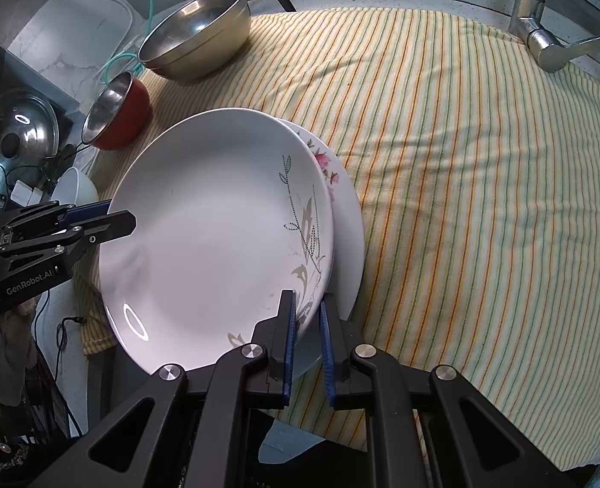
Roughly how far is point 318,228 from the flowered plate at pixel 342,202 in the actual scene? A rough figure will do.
About 29 millimetres.
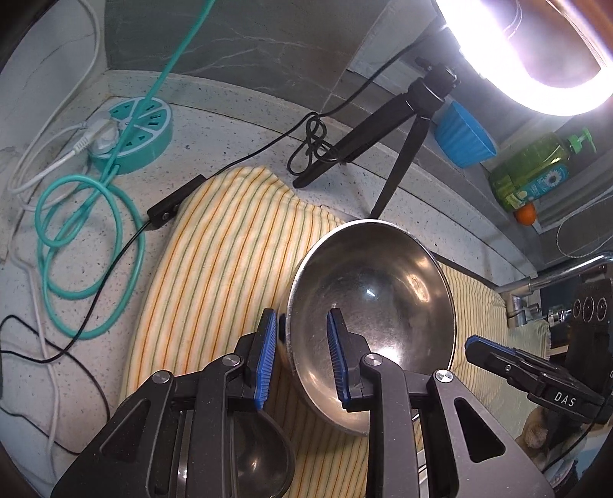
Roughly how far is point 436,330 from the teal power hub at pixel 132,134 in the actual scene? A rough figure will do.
About 362 millimetres.
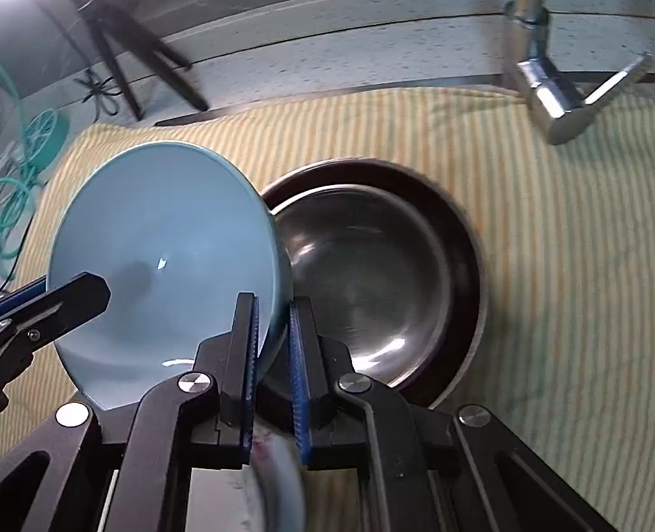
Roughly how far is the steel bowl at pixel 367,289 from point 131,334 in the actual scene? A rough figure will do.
About 117 millimetres.
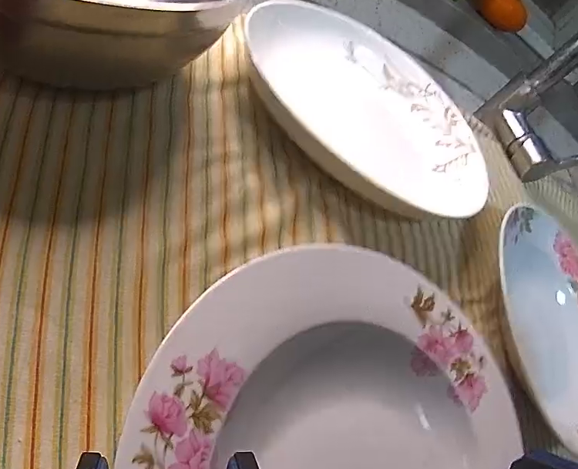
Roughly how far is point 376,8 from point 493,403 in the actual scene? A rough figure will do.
About 430 millimetres.
